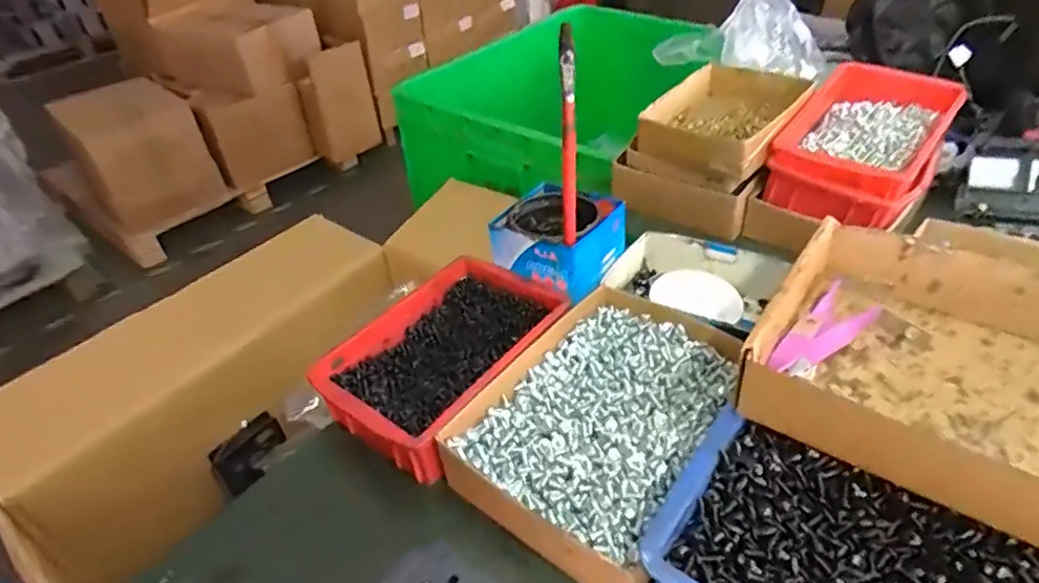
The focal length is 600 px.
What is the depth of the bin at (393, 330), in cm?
51.1
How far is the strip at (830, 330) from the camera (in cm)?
42.1
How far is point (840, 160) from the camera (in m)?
0.611
